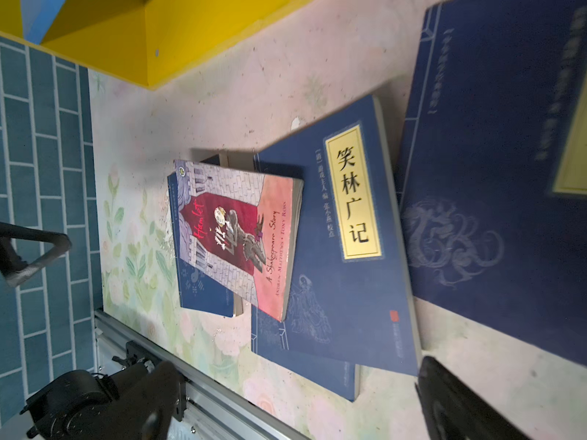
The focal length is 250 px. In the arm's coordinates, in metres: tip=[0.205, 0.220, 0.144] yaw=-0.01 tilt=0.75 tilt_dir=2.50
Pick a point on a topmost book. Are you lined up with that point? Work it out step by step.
Topmost book: at (237, 211)
Going straight down, the gripper lands at: (383, 294)
Gap right in the image ≈ -0.152 m
Gap up in the image ≈ 0.058 m
Image right, in the arm's axes = (cos(yaw), sin(yaw)) = (cos(-0.01), sin(-0.01)) = (1.000, -0.010)
Image up, in the arm's axes = (-sin(yaw), cos(yaw)) = (0.010, 1.000)
Move = gap right · image right + gap up · image up = -0.152 · (1.000, -0.010) + 0.058 · (0.010, 1.000) = (-0.151, 0.060) m
Target = tip + move = (0.205, 0.220) + (-0.151, 0.060) = (0.054, 0.280) m
Distance to move = √((-0.151)² + 0.060²) = 0.162 m
Lined up (within 0.02 m)? 0.162 ≥ 0.02, so no
